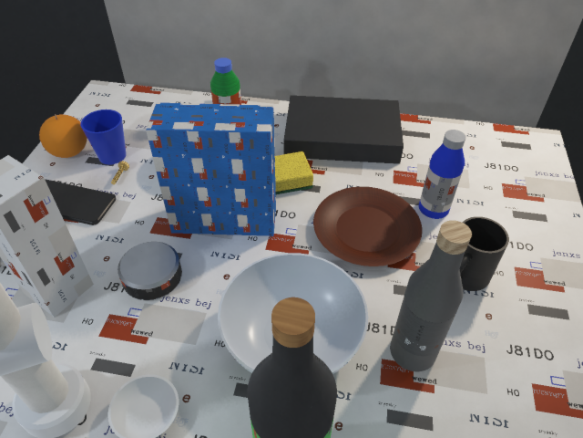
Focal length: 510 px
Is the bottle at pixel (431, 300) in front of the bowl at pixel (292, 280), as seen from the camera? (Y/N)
Y
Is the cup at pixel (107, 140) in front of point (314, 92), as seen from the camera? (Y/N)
Y
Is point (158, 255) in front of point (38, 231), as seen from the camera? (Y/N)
N
